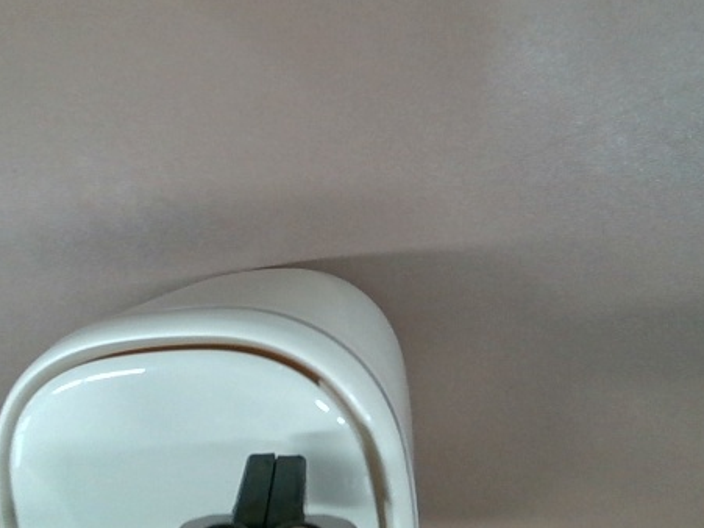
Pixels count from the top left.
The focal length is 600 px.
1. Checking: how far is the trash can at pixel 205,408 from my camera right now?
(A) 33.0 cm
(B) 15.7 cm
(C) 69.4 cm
B
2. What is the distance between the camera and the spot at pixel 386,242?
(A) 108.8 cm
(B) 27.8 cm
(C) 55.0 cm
B
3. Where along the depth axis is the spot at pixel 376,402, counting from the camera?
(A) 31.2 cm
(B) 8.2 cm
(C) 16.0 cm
C
